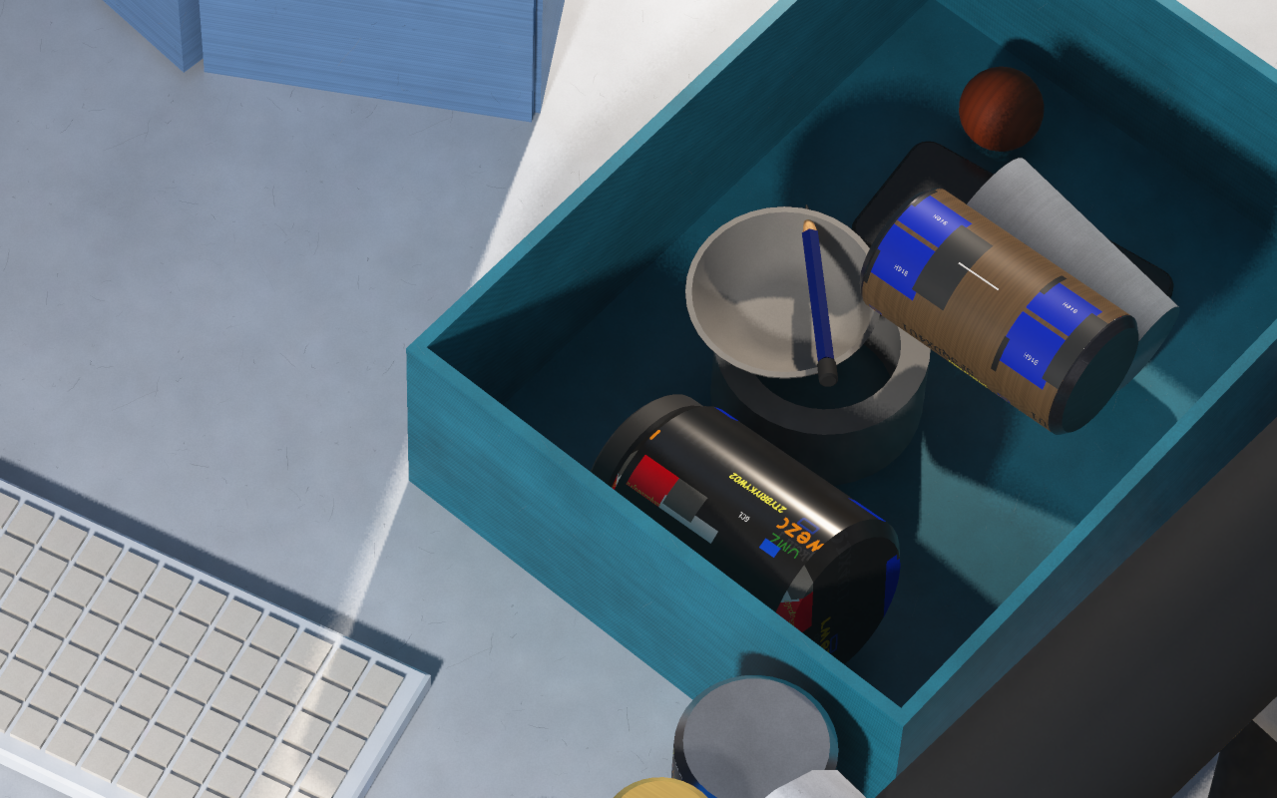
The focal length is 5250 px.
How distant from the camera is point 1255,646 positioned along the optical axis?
2.08m

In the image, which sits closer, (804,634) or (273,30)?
(804,634)

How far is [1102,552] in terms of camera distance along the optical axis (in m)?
2.44

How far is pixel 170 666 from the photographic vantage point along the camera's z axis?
247.1 cm

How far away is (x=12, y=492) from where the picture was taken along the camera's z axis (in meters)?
2.52

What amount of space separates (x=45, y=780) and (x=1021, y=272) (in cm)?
51.3

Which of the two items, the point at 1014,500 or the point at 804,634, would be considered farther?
the point at 1014,500

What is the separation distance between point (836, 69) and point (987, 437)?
0.718 ft

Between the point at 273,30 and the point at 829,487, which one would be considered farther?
the point at 273,30

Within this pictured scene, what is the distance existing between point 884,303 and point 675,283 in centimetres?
16.6

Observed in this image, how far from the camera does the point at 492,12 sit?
8.488 ft

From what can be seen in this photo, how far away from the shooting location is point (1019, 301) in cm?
243.9

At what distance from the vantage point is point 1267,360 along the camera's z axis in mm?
2473

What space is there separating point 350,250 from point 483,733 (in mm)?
280

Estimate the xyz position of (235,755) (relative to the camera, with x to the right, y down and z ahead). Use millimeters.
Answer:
(-188, 166, 2447)

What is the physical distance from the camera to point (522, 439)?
242.5cm

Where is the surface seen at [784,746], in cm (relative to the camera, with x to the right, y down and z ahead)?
(6.5, 15.6, 235.3)
